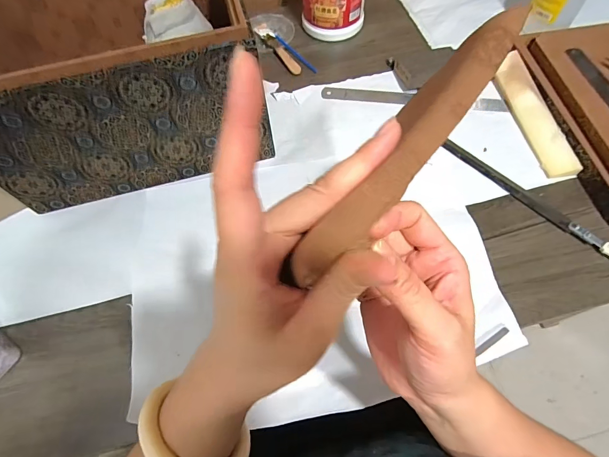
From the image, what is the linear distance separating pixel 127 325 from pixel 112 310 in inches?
1.16

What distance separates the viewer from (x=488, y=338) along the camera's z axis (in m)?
0.403

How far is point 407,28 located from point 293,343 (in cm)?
69.3

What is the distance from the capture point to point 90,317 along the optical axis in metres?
0.434

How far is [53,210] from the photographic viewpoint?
1.670 feet

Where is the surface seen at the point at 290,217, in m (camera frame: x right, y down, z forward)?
(-0.007, -0.005, 0.166)

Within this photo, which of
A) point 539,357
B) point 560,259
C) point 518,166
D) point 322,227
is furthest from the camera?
point 539,357

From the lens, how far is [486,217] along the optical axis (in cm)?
47.6

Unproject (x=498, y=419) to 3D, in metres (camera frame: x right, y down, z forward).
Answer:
(0.130, 0.128, 0.239)

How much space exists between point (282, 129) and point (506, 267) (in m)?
0.373

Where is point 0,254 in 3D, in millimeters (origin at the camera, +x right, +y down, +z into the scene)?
(-402, 34, 473)

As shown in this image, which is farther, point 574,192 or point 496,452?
point 574,192

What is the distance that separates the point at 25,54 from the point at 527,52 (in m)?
0.781

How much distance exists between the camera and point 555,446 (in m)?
0.270

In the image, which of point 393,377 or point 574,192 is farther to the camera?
point 574,192

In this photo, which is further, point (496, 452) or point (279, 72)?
point (279, 72)

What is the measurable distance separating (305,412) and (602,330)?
42.83 inches

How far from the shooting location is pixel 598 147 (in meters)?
0.476

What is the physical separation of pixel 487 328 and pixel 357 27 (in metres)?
0.568

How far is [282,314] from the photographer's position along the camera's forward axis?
6.33 inches

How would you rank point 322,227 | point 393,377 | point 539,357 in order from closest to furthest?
point 322,227, point 393,377, point 539,357

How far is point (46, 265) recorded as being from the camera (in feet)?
1.551

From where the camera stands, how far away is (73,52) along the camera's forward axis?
1.891 ft
